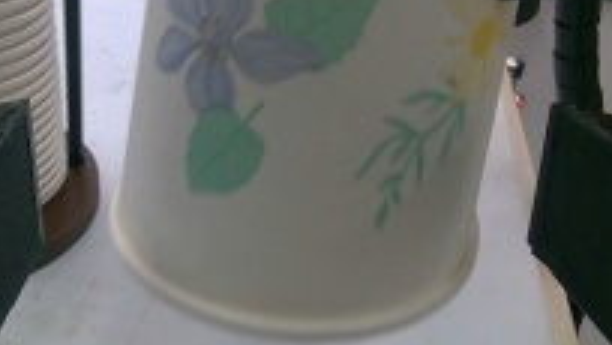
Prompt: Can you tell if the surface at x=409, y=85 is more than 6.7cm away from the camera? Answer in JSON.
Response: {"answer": true}

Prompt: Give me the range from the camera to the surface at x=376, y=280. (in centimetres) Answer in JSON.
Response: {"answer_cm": 10.4}

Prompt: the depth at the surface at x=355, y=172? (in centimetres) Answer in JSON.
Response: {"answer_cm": 9.6}

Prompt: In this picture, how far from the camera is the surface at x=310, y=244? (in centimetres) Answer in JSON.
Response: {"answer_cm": 9.9}

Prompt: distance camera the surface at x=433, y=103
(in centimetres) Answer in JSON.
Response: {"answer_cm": 9.5}

